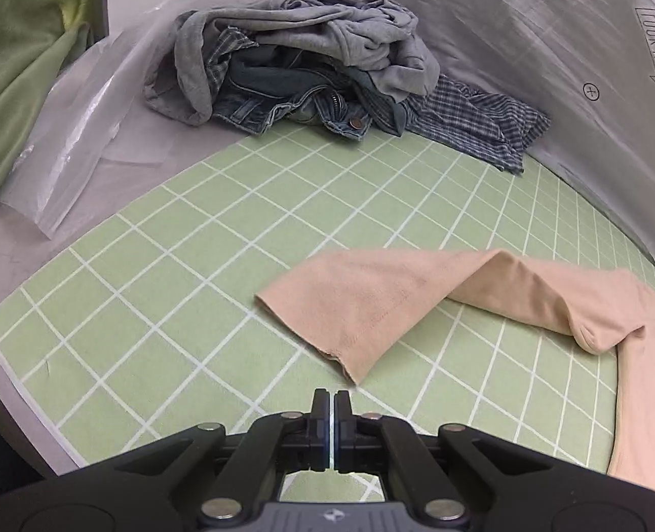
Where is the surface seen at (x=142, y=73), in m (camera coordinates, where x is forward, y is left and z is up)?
(0.337, 0.197, 0.214)

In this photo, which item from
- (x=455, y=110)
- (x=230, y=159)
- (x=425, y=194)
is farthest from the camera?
(x=455, y=110)

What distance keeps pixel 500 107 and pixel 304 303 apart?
492mm

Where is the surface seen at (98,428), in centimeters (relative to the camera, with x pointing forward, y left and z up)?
(16.1, 12.4, -8.3)

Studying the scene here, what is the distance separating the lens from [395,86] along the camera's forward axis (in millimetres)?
387

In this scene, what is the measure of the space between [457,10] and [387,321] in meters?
0.577

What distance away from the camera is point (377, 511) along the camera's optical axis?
0.182 ft

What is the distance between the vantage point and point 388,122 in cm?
43.9

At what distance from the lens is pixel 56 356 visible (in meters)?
0.179

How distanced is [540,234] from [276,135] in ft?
1.042

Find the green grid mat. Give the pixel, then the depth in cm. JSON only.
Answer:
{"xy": [212, 265], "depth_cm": 25.1}

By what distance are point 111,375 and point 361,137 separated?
0.325 metres

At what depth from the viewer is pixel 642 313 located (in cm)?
36.3

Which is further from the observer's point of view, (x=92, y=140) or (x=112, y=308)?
(x=92, y=140)

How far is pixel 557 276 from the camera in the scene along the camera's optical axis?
34.4 centimetres

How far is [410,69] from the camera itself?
379 mm

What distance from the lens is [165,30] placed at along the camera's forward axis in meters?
0.328

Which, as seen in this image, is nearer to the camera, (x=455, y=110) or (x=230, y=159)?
(x=230, y=159)
